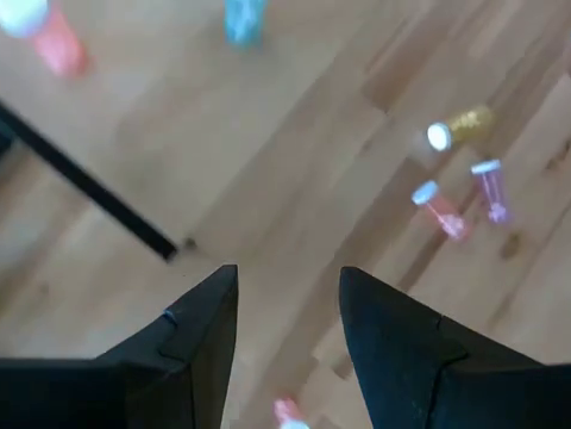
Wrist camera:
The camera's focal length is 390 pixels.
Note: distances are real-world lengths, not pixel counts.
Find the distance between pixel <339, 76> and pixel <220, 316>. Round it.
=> Approximately 38 cm.
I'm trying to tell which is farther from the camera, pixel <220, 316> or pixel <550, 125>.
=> Pixel <550, 125>.
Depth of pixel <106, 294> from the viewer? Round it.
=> Approximately 37 cm.
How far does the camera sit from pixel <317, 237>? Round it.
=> Approximately 40 cm.
